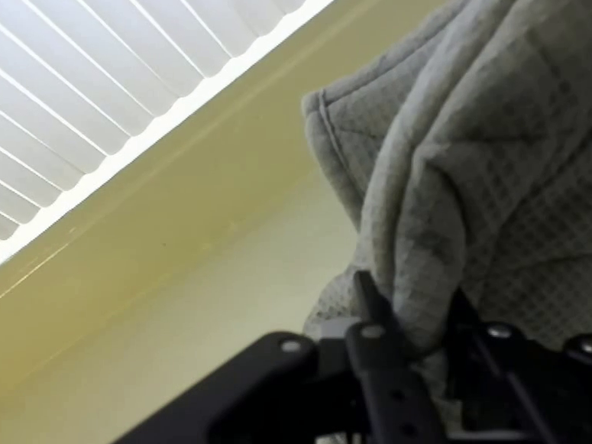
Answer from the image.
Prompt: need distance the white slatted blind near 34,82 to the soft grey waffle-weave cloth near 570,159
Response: I'd say 29.4 cm.

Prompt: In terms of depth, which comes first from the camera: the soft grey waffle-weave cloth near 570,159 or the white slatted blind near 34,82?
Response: The soft grey waffle-weave cloth is closer to the camera.

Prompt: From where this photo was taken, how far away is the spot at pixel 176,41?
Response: The spot at pixel 176,41 sits about 33.6 cm away.

